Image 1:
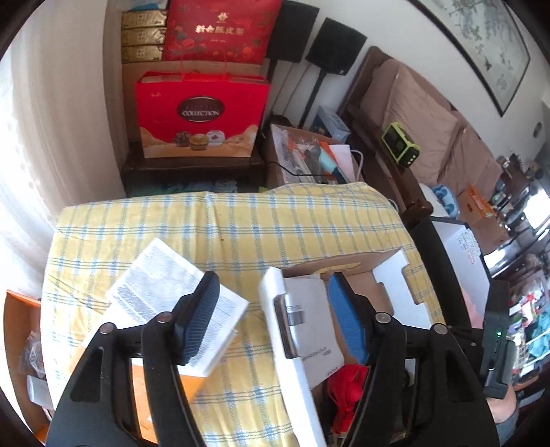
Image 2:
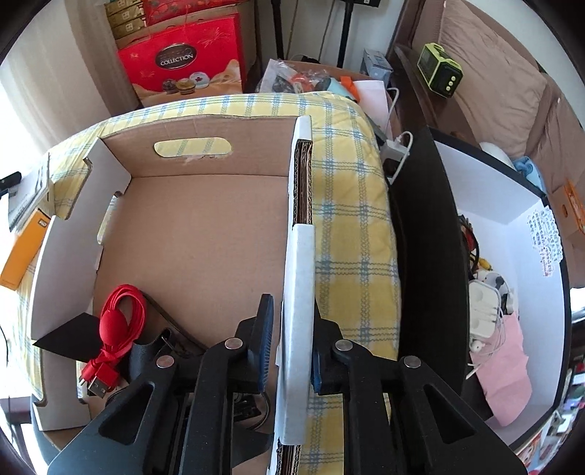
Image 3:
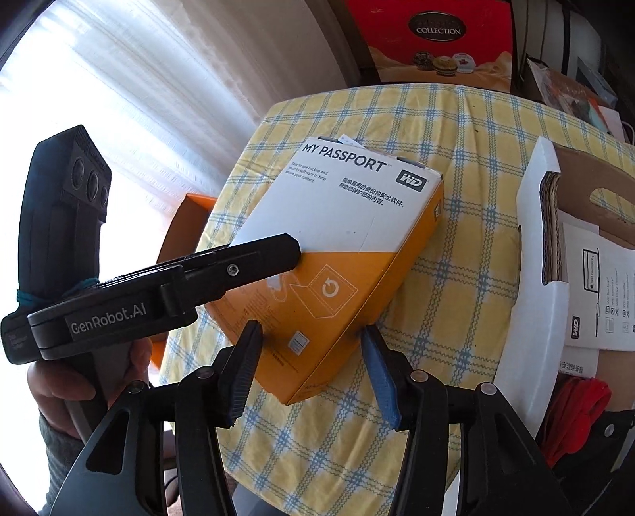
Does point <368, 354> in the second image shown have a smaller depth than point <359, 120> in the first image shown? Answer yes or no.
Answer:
yes
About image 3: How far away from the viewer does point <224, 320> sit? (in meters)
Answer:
0.140 m
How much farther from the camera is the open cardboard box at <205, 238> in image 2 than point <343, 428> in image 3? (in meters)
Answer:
0.036 m
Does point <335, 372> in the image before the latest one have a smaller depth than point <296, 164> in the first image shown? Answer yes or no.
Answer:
yes
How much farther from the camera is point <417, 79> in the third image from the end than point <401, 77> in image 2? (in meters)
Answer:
0.213 m
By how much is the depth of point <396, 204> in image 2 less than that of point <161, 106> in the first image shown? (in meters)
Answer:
0.169 m
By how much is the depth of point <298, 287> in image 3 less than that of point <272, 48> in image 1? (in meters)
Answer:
0.367 m
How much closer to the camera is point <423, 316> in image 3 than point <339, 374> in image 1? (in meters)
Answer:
0.035 m
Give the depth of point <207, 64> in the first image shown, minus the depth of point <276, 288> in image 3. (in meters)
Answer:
0.285 m
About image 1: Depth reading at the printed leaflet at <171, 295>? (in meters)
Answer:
0.147 m
